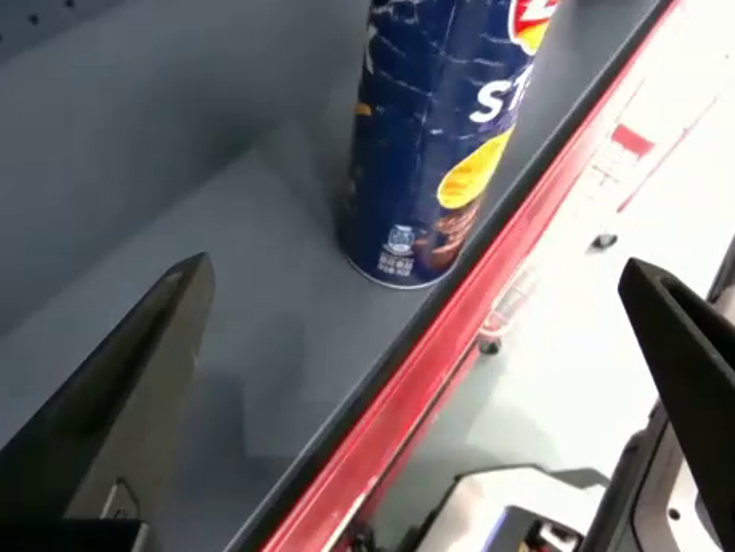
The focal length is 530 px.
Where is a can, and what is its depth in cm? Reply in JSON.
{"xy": [451, 48], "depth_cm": 16.2}
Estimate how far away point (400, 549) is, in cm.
102.5
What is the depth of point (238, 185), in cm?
28.9
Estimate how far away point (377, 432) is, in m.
0.243
